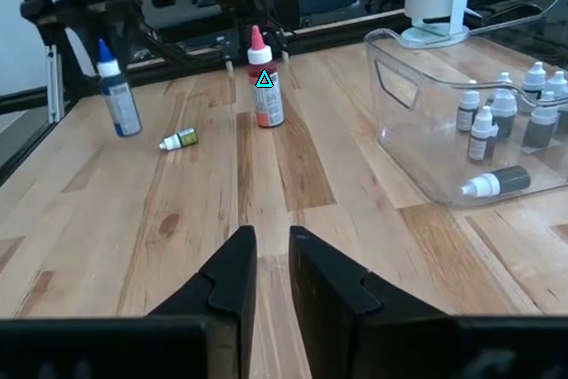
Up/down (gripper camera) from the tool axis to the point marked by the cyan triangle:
up
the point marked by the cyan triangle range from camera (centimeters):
43.2
